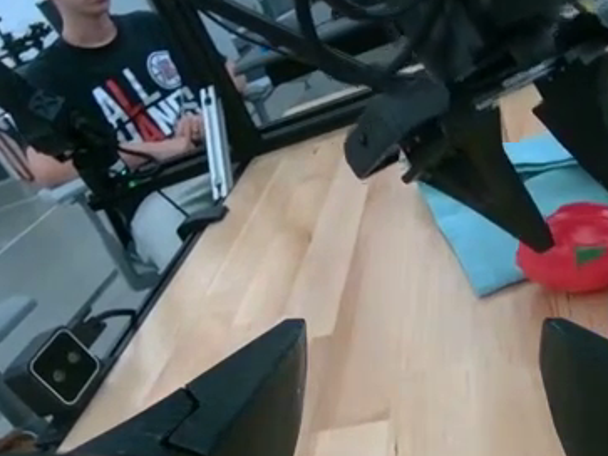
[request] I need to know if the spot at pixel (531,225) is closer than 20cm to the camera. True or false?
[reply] False
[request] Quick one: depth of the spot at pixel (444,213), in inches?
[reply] Around 16.4in
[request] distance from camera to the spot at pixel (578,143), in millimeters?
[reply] Around 294mm
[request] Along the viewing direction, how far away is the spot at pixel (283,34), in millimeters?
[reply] Around 698mm
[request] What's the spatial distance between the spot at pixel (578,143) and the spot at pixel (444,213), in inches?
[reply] Around 5.3in
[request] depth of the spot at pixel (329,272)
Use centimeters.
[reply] Around 43.2cm
